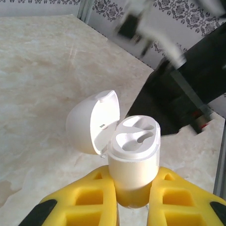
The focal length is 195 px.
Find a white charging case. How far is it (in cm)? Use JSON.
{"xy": [133, 159], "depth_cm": 7.1}
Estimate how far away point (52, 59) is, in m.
0.50
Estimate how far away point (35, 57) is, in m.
0.47
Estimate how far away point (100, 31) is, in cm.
83.9
